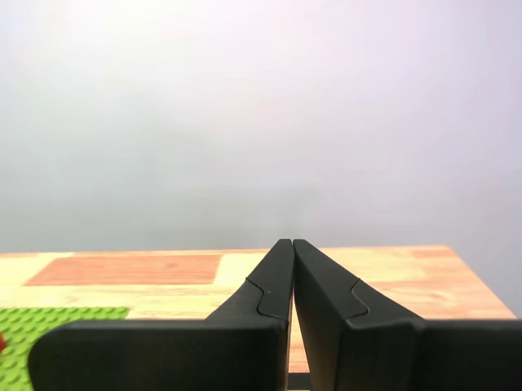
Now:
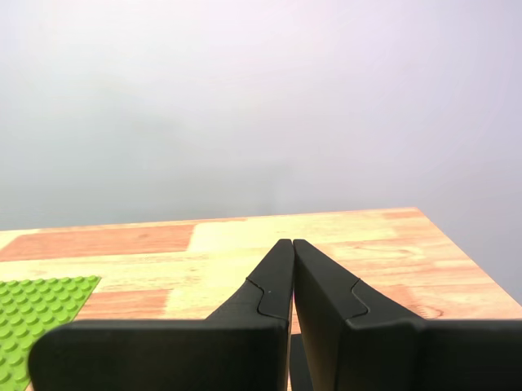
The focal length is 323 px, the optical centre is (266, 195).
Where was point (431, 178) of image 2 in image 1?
[464, 206]
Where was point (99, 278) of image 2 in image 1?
[128, 310]
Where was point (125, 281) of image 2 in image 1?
[152, 314]
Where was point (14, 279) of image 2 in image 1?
[49, 306]
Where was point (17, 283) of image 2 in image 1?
[52, 309]
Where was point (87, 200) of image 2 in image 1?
[118, 217]
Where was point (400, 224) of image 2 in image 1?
[431, 264]
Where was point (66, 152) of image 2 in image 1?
[100, 171]
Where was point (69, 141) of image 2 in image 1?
[104, 160]
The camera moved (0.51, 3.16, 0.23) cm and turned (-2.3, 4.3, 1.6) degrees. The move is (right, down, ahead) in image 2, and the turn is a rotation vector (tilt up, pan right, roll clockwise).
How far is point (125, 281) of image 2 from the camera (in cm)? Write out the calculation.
Same point in image 1: (152, 314)
Lens distortion: small
Without the rotation = (152, 314) rotated by (2.3, -4.3, -1.6) degrees = (129, 306)
Parallax in y = 306 - 281 = 25 px
Pixels from centre = 306 - 195 = 111 px
Depth = (focal length × move down - pixels from centre × move ahead) / parallax = (323 × 3.16 - 111 × 0.23) / 25 = (1020.68 - 25.53) / 25 = 995.15 / 25 = 39.8 cm
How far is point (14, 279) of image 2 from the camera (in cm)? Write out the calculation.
Same point in image 1: (49, 306)
Lens distortion: small
Without the rotation = (49, 306) rotated by (2.3, -4.3, -1.6) degrees = (18, 304)
Parallax in y = 304 - 279 = 25 px
Pixels from centre = 304 - 195 = 109 px
Depth = (focal length × move down - pixels from centre × move ahead) / parallax = (323 × 3.16 - 109 × 0.23) / 25 = (1020.68 - 25.07) / 25 = 995.61 / 25 = 39.8 cm
